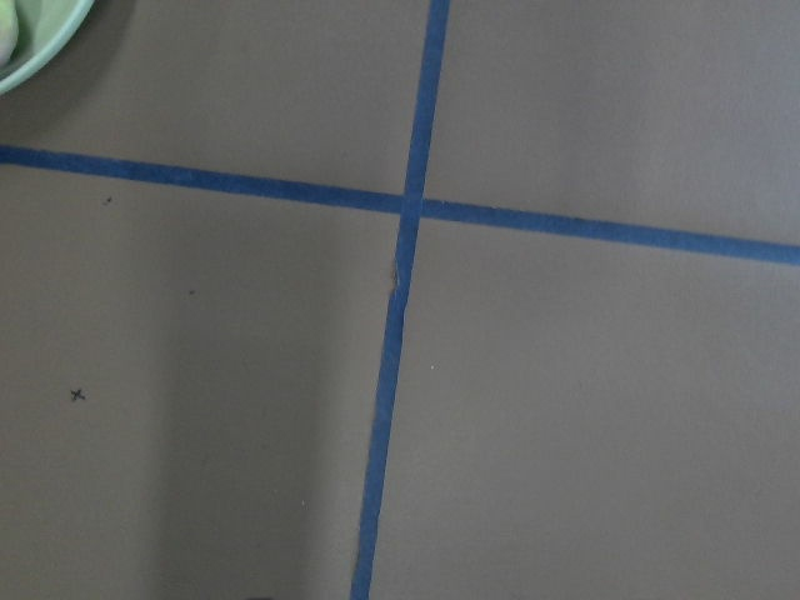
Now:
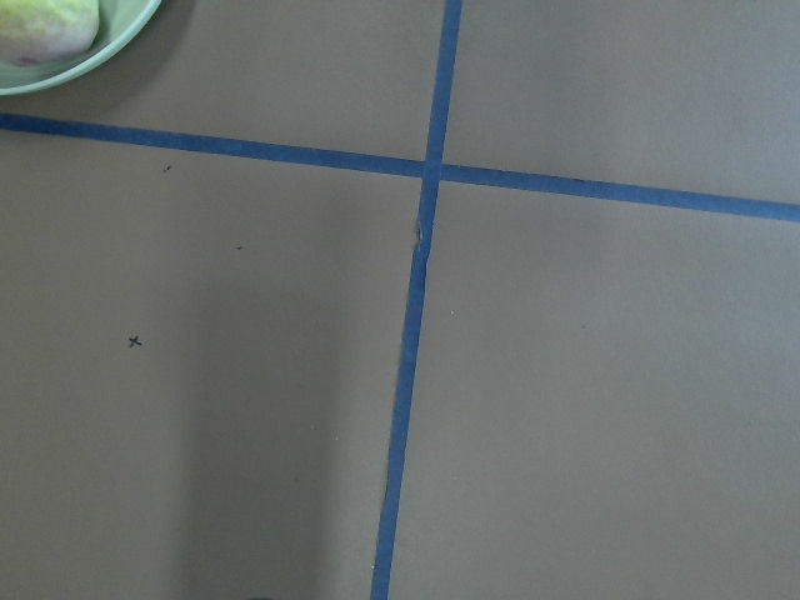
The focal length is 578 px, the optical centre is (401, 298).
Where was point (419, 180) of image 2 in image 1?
[396, 217]
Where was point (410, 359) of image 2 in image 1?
[385, 418]
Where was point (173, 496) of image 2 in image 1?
[125, 562]
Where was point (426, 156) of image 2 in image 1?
[405, 190]
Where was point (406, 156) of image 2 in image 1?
[382, 189]
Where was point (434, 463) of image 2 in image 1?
[410, 531]
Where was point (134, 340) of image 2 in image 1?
[77, 393]
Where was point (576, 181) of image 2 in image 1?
[577, 221]
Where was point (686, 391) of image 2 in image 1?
[692, 457]
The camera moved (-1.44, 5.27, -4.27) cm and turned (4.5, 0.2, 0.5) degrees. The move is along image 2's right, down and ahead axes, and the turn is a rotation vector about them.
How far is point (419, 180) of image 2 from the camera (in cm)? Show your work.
Same point in image 1: (396, 217)
Lens distortion: small
Without the rotation = (396, 217) rotated by (-4.5, -0.2, -0.5) degrees = (394, 263)
Disparity in y = 263 - 180 = 83 px
Pixels from centre = 263 - 298 = -35 px
Depth = (focal length * move down - pixels from centre * move ahead) / disparity = (578 * 5.27 - (-35) * (-4.27)) / 83 = (3046.06 - 149.45) / 83 = 2896.61 / 83 = 34.9 cm
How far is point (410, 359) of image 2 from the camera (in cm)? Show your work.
Same point in image 1: (385, 418)
Lens distortion: small
Without the rotation = (385, 418) rotated by (-4.5, -0.2, -0.5) degrees = (384, 466)
Disparity in y = 466 - 359 = 107 px
Pixels from centre = 466 - 298 = 168 px
Depth = (focal length * move down - pixels from centre * move ahead) / disparity = (578 * 5.27 - 168 * (-4.27)) / 107 = (3046.06 - (-717.36)) / 107 = 3763.42 / 107 = 35.2 cm
